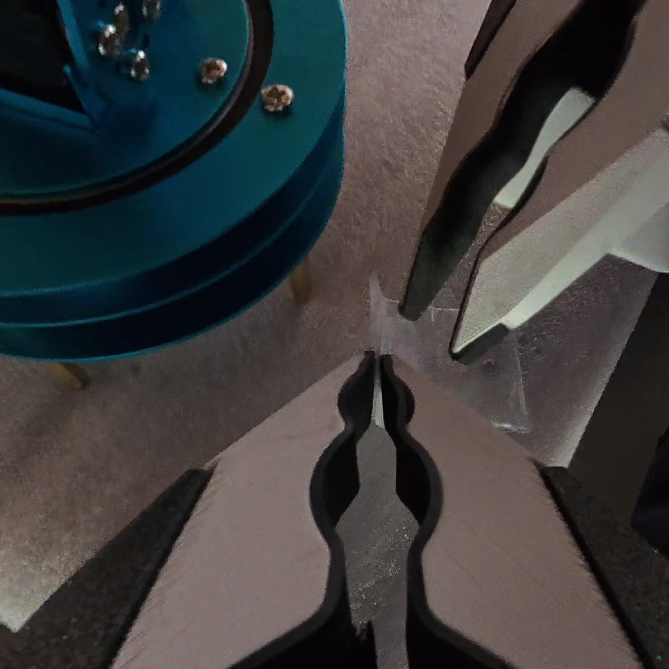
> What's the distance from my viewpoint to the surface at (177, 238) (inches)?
about 4.2 inches
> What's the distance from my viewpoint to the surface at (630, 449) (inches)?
about 6.4 inches
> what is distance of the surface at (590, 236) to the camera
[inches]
about 4.7 inches
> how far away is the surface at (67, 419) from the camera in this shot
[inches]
about 6.6 inches
